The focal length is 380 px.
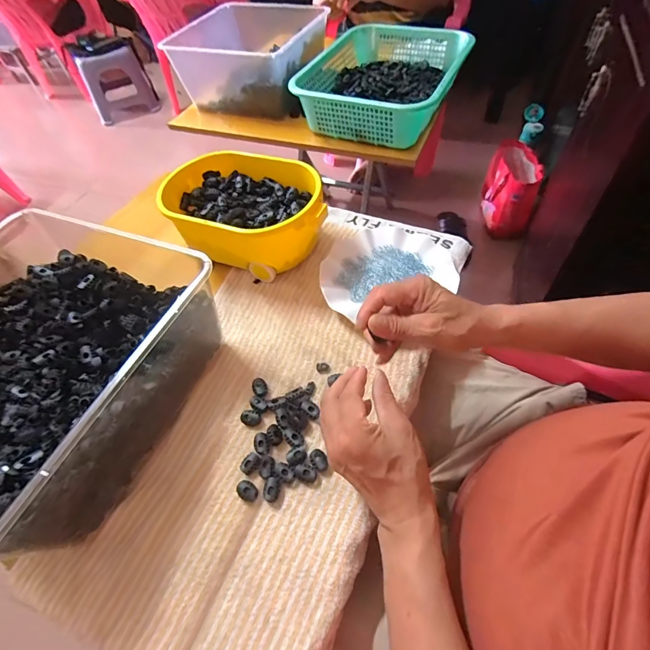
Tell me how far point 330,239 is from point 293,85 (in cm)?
35.6

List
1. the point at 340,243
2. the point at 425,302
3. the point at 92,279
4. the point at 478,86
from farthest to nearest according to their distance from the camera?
1. the point at 478,86
2. the point at 340,243
3. the point at 92,279
4. the point at 425,302

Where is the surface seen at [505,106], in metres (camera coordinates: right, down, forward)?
(0.859, -1.041, 1.726)

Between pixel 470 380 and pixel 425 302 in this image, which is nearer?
pixel 425 302

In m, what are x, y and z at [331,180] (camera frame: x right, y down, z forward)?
(0.026, -0.547, 1.398)

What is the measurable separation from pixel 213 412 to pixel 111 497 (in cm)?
12.3

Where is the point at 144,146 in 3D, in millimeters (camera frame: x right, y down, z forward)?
(-978, -975, 2031)

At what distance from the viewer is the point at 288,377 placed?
46.3 centimetres

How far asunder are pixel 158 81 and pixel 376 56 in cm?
201.8

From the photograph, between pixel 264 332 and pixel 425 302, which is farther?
pixel 264 332

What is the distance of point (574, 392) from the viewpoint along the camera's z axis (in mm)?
452

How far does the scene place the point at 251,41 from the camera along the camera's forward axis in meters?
0.980

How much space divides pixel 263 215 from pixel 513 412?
41.8 centimetres

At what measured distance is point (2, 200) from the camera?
71.11 inches

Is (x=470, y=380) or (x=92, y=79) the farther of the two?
(x=92, y=79)

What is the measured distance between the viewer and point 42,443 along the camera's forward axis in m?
0.353

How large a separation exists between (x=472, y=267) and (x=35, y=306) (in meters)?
1.224

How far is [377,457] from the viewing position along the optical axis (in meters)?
0.315

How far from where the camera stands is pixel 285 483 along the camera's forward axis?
15.50 inches

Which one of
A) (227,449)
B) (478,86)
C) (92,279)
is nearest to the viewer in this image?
(227,449)

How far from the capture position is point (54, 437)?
35.5 cm

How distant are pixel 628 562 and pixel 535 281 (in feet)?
4.107

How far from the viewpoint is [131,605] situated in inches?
13.73
